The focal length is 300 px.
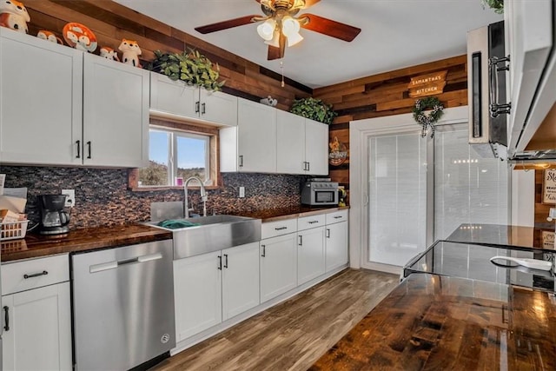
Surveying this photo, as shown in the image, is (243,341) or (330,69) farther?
(330,69)

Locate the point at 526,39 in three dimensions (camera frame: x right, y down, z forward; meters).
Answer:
(0.23, -0.14, 0.28)

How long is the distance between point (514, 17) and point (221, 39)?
10.3 feet

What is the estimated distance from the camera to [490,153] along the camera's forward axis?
2027 mm

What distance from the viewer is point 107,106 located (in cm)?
211

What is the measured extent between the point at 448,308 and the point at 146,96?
2.36 metres

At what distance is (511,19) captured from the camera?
18.0 inches

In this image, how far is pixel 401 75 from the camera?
3.92 meters

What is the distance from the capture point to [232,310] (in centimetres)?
263

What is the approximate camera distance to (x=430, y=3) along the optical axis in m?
2.46

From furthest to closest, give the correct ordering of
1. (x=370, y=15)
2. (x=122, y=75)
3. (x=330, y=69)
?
(x=330, y=69) → (x=370, y=15) → (x=122, y=75)

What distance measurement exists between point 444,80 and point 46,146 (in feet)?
13.0

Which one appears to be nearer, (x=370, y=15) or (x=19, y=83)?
(x=19, y=83)

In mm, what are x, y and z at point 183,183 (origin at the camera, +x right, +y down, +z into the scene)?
(-925, -17, 2928)

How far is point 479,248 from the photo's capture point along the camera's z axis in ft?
6.08

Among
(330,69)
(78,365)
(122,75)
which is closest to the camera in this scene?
(78,365)

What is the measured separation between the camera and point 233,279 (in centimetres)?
264

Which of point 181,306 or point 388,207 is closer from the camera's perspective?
point 181,306

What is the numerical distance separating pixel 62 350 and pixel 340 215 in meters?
3.28

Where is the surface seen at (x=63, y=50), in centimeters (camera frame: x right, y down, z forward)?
(-137, -86, 190)

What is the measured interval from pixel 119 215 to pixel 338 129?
3230mm

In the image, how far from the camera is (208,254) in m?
2.42

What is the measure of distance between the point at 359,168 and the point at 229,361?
10.00 ft
